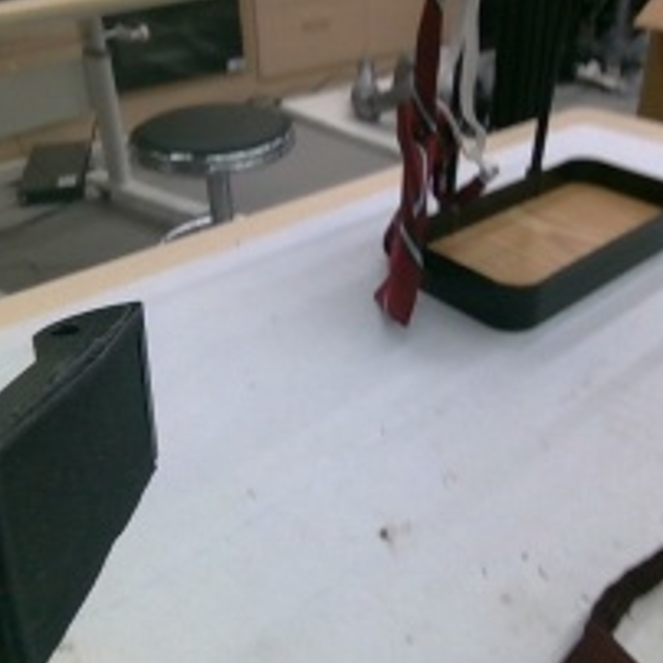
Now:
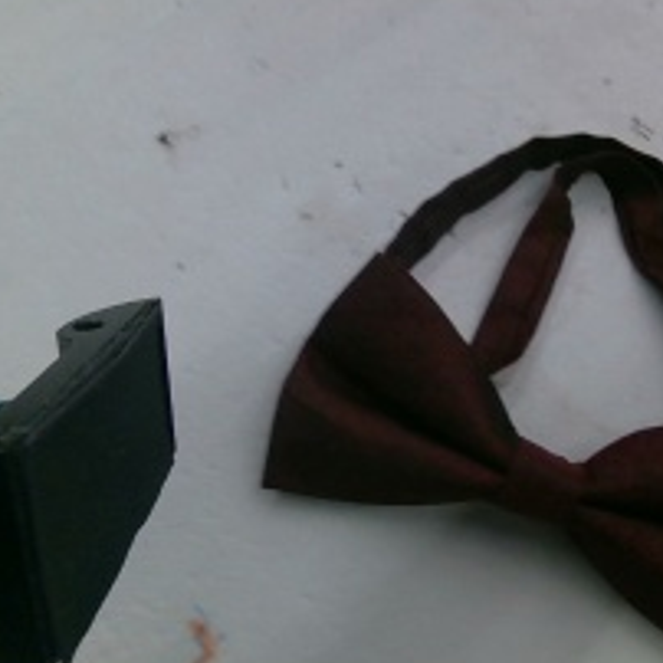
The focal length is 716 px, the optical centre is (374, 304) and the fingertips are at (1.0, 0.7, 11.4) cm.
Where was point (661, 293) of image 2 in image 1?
out of view
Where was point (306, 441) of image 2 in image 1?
out of view
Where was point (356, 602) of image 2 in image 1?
out of view
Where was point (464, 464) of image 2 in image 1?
out of view
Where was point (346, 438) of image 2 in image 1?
out of view
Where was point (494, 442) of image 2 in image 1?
out of view
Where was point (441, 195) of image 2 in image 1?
[619, 582]
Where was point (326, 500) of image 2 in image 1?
out of view
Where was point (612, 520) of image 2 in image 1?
out of view
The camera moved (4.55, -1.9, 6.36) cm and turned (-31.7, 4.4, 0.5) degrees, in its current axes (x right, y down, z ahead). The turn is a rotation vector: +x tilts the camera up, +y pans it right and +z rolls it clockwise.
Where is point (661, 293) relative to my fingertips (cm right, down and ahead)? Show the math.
In image 1: out of view, so can't triangulate
Depth by eye ≈ 19.9 cm
Right of the camera = (x − centre x) × depth ÷ focal length = (661 − 374) × 19.9 ÷ 716 = 8.0 cm
Down from the camera = (y − centre y) × depth ÷ focal length = (293 − 304) × 19.9 ÷ 716 = -0.3 cm
Offset = (right, down, depth) − fingertips = (8.0, -0.3, 19.9) − (1.0, 0.7, 11.4) = (7.0, -1.0, 8.5) cm
Would closing now pinch that exact spot? no
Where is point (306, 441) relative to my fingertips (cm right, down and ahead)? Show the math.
In image 1: out of view, so can't triangulate
Depth by eye ≈ 16.2 cm
Right of the camera = (x − centre x) × depth ÷ focal length = (306 − 374) × 16.2 ÷ 716 = -1.5 cm
Down from the camera = (y − centre y) × depth ÷ focal length = (441 − 304) × 16.2 ÷ 716 = 3.1 cm
Offset = (right, down, depth) − fingertips = (-1.5, 3.1, 16.2) − (1.0, 0.7, 11.4) = (-2.5, 2.4, 4.8) cm
Would closing now pinch that exact spot? no
